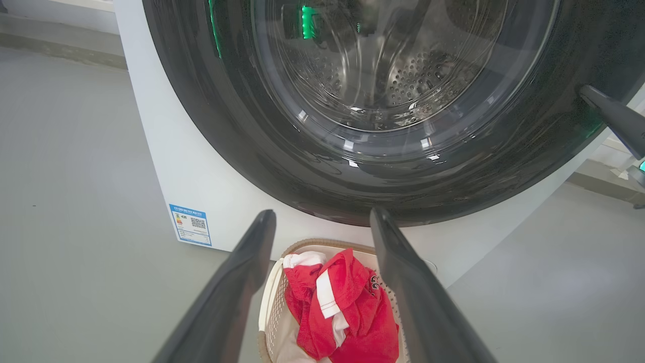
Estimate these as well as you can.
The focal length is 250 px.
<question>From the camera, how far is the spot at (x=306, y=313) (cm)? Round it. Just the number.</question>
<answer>40</answer>
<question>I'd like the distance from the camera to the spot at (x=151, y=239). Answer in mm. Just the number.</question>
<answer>545</answer>
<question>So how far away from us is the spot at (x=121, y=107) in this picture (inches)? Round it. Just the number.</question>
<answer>34</answer>
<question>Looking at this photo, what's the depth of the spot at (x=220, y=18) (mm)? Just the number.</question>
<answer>242</answer>
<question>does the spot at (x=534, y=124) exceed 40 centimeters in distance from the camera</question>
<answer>No.</answer>
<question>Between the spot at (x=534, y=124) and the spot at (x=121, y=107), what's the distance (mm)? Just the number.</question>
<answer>1164</answer>
